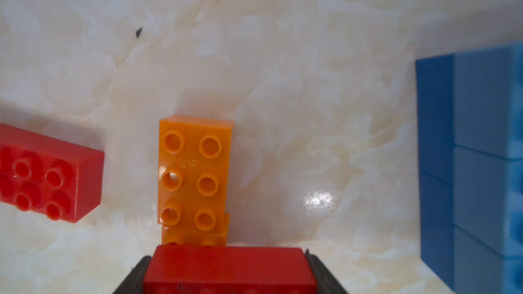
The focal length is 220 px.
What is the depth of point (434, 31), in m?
0.094
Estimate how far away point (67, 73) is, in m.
0.115
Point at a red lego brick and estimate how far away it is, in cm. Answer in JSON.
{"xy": [31, 171], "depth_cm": 10.3}
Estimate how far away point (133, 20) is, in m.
0.106
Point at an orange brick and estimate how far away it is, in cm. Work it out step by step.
Position in the image: (195, 140)
Endpoints: (158, 171), (227, 176)
Apparent size = √((227 − 158)² + (176 − 171)²) = 69 px
Real size ≈ 3.0 cm
Depth = focal length × real size ÷ apparent size = 220 × 3.0 ÷ 69 = 9.6 cm
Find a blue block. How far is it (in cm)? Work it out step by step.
Position in the image: (436, 191)
Endpoints: (435, 177), (438, 276)
Apparent size = √((438 − 435)² + (276 − 177)²) = 99 px
Real size ≈ 4.6 cm
Depth = focal length × real size ÷ apparent size = 220 × 4.6 ÷ 99 = 10.2 cm
